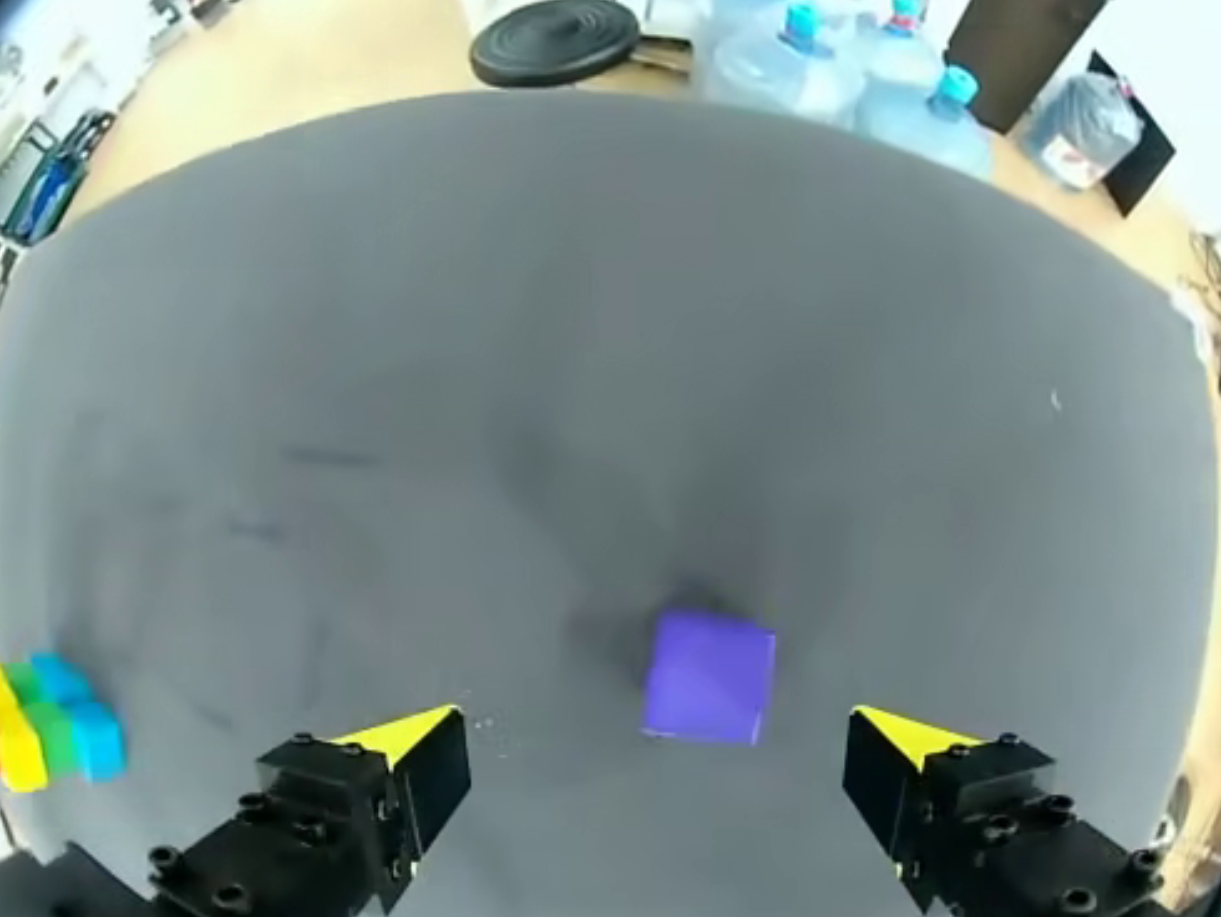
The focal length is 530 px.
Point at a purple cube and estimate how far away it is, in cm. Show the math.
Pixel: (713, 679)
Edge pixels: (649, 670), (770, 685)
Size in the image = √((770 - 649)² + (685 - 670)²) = 122 px
True size ≈ 3.1 cm
Depth = focal length × true size / size in the image = 530 × 3.1 / 122 = 13.5 cm
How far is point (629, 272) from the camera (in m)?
0.166
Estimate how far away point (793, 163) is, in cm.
17.1
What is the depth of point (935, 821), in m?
0.067
